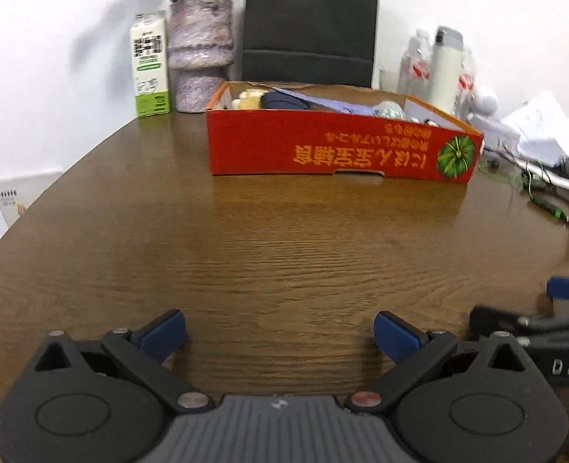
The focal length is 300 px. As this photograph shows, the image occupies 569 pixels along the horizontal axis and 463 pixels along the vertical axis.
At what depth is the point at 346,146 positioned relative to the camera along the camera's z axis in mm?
292

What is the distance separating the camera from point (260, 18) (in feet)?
1.454

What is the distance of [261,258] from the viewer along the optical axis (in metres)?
0.203

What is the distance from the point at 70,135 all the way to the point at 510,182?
102.2cm

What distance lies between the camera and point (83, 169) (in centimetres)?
32.9

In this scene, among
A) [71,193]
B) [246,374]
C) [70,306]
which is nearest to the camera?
[246,374]

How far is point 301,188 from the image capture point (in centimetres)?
28.7

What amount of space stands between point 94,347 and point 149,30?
0.605 m

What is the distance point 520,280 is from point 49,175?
1086 millimetres

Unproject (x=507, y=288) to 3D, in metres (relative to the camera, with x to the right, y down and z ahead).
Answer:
(0.177, 0.043, 0.182)

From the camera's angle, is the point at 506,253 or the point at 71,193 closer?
the point at 506,253

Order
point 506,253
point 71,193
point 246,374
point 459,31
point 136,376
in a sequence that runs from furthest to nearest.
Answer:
point 459,31 → point 71,193 → point 506,253 → point 246,374 → point 136,376

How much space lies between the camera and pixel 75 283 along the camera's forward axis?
171 millimetres

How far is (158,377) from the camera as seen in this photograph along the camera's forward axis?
66 millimetres

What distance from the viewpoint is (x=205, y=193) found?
0.274 meters

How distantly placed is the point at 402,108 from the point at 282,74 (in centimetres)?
23.2

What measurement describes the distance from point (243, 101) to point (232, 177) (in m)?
0.151

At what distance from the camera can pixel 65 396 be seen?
47 millimetres

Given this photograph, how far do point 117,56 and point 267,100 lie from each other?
498 millimetres

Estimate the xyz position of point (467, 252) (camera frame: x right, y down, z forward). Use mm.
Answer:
(155, 17, 217)

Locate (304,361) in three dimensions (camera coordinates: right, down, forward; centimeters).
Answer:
(1.0, 6.6, 14.0)

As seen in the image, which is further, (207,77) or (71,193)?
(207,77)

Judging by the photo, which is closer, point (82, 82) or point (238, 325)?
point (238, 325)
